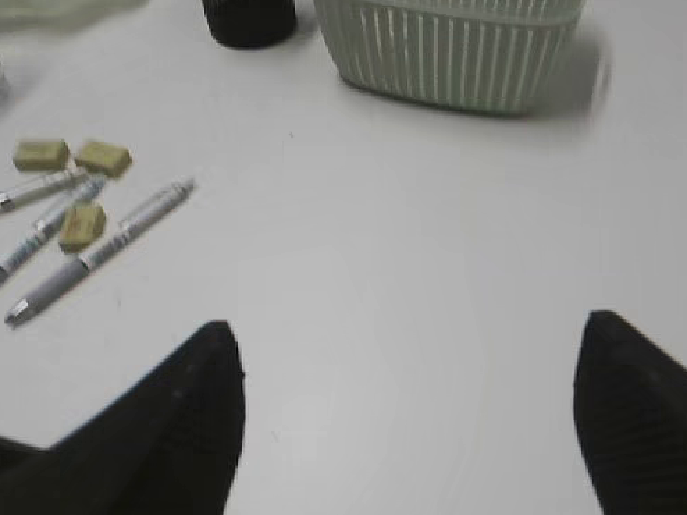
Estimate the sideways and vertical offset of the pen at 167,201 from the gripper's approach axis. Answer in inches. 6.3 in left, 4.1 in down.
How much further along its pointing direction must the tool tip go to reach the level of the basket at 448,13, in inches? 14.9 in.
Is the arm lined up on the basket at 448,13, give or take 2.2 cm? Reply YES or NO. NO.
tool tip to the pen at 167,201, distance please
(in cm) 38.9 cm.
